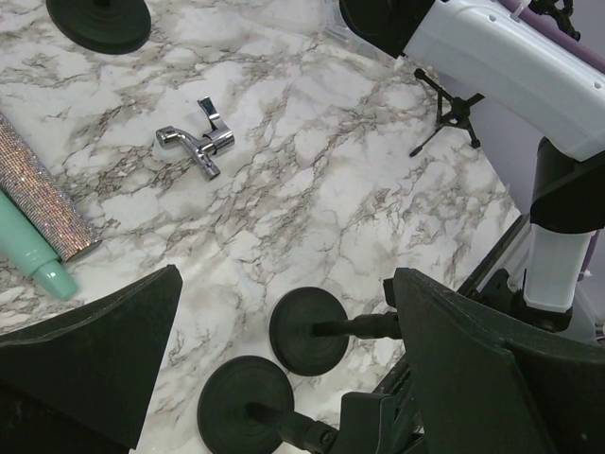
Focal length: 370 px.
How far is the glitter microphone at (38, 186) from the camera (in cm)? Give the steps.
Real span ~ 3.9 cm
Endpoints: (17, 204), (52, 176)
Span in the image = sqrt((52 - 17)**2 + (204 - 176)**2) = 45 px
Distance = focal length * real span / span in the image = 370 * 3.9 / 45 = 32.1 cm
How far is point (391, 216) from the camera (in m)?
0.595
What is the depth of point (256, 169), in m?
0.497
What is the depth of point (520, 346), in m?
0.071
